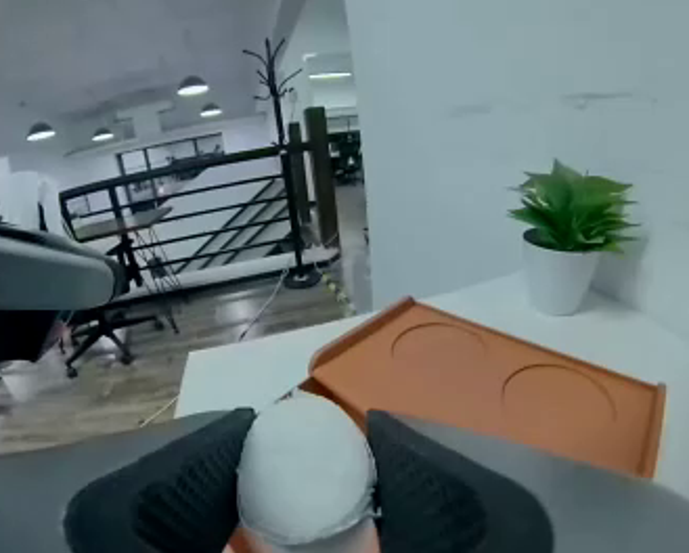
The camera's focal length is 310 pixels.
Operator: Find the depth of the spot at pixel [130, 386].
A: 30 cm B: 143 cm C: 65 cm D: 311 cm
Robot: B
Operator: At what distance from the camera does the spot at pixel [549, 84] appear?
A: 88 cm B: 43 cm
Robot: B
Operator: Of the spot at pixel [164, 1] and the spot at pixel [91, 116], which has the smaller depth?
A: the spot at pixel [91, 116] B: the spot at pixel [164, 1]
Robot: B
